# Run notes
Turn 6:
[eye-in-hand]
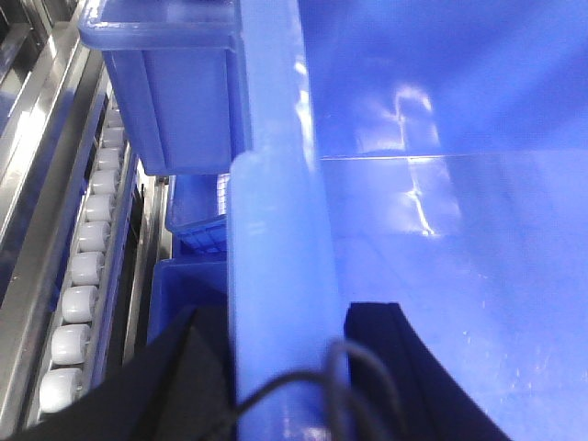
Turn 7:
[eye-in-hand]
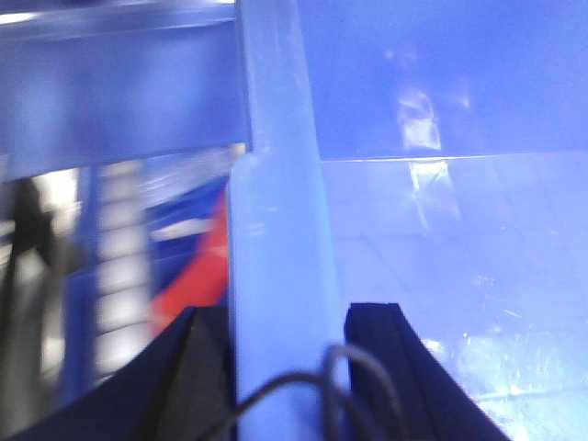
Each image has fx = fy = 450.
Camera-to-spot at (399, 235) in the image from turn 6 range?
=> About 300 millimetres.
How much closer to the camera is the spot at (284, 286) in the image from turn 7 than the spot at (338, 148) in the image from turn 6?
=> 238 millimetres.
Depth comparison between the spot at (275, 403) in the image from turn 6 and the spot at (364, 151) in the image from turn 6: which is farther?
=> The spot at (364, 151) in the image from turn 6.
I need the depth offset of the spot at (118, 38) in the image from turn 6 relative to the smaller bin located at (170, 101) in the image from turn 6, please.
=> About -63 millimetres.
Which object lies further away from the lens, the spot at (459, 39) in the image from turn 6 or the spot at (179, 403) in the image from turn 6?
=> The spot at (459, 39) in the image from turn 6.
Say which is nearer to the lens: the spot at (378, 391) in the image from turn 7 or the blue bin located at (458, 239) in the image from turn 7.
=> The spot at (378, 391) in the image from turn 7.
